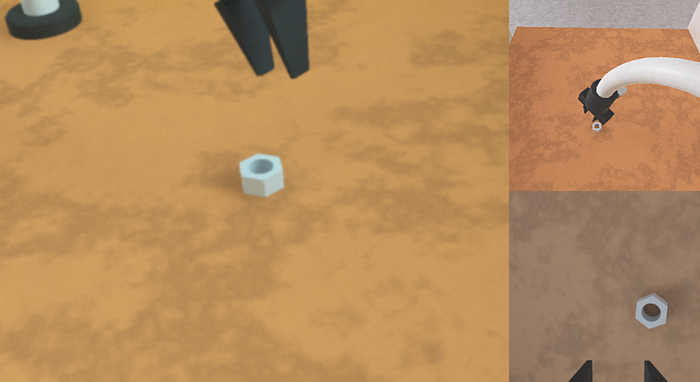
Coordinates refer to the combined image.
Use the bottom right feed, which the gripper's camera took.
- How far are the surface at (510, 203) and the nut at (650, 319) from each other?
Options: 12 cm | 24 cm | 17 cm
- 24 cm
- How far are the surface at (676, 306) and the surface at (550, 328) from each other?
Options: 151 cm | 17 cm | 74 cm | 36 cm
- 17 cm
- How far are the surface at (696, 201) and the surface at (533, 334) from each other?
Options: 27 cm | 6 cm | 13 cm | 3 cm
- 27 cm
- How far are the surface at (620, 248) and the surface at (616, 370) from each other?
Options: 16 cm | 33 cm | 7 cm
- 16 cm
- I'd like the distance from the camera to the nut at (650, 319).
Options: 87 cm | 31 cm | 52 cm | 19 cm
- 19 cm
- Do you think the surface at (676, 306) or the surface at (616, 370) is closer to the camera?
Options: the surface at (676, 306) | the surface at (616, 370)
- the surface at (676, 306)
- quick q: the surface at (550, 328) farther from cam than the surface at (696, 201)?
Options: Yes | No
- Yes
